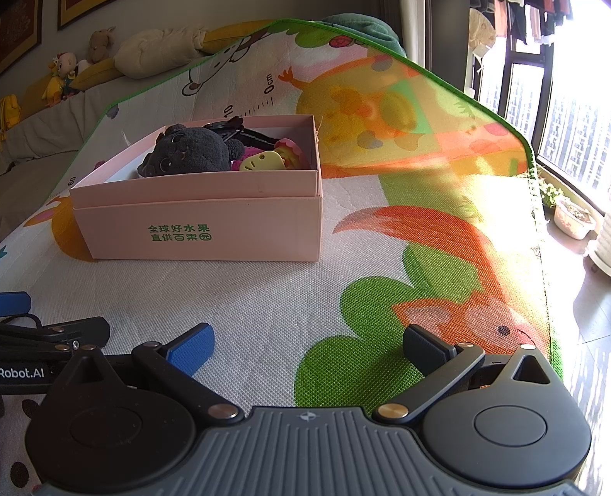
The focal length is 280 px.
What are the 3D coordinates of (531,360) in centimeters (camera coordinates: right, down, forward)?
(7.1, 3.5, 6.5)

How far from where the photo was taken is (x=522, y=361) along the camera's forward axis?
66 mm

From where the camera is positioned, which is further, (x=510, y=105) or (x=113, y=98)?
(x=510, y=105)

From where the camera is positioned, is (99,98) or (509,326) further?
(99,98)

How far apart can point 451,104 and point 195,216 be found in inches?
15.05

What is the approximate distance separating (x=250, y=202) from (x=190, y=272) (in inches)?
2.66

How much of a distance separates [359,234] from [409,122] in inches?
9.59

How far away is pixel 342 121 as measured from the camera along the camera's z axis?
0.406 meters

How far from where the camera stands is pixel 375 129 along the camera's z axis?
0.385 m

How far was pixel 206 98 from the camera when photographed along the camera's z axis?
0.561m

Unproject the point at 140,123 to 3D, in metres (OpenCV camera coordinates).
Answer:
(-0.433, -0.332, 0.622)

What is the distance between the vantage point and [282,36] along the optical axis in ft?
1.590

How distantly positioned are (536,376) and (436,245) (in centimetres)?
16.6

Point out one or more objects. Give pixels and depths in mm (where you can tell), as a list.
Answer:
- pink toy [290, 148]
- play mat [265, 299]: 174 mm
- dark grey plush toy [188, 152]: 180 mm
- yellow-green toy [262, 162]: 217 mm
- pink cardboard box [211, 226]: 186 mm

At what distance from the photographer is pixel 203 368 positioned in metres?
0.133

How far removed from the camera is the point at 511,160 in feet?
0.969

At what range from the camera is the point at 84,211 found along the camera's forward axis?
177 millimetres

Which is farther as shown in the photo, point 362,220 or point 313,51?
point 313,51
